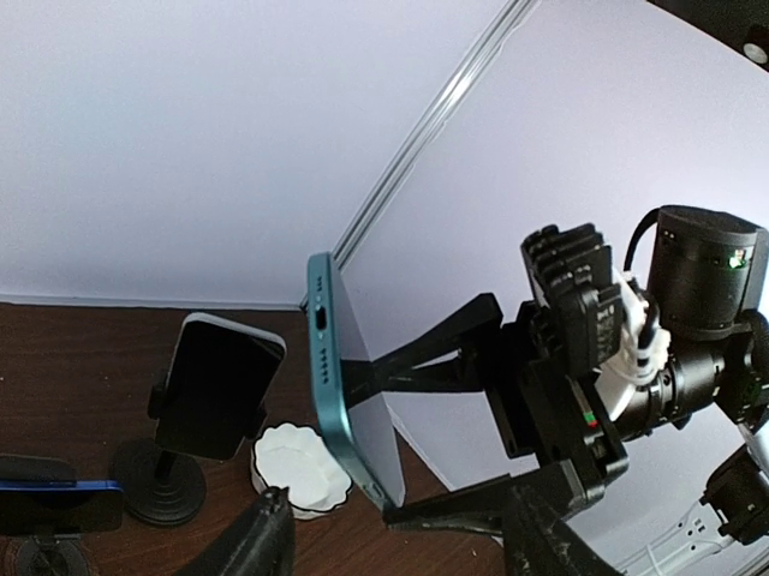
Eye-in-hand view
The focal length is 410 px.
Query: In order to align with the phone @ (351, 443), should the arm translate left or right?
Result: left
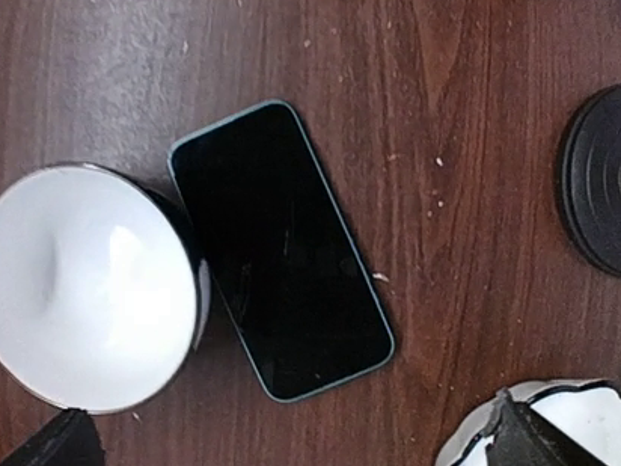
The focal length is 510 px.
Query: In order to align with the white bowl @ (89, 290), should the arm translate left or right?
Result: left
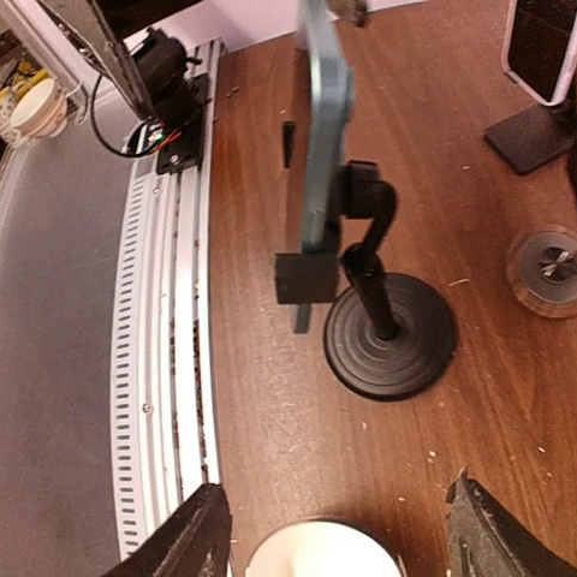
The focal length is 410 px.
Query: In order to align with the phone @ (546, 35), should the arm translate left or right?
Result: right
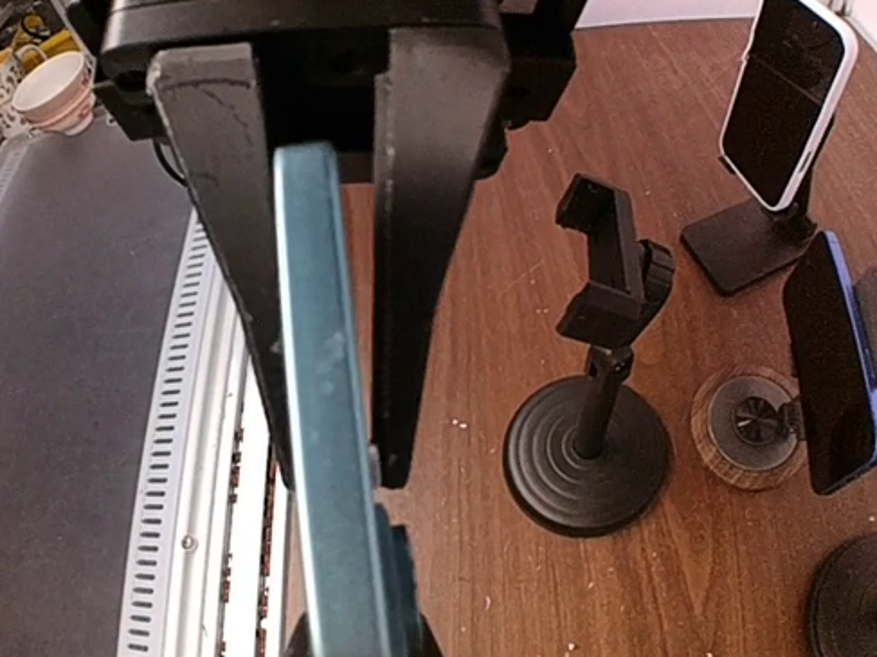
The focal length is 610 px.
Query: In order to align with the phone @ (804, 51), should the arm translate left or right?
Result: right
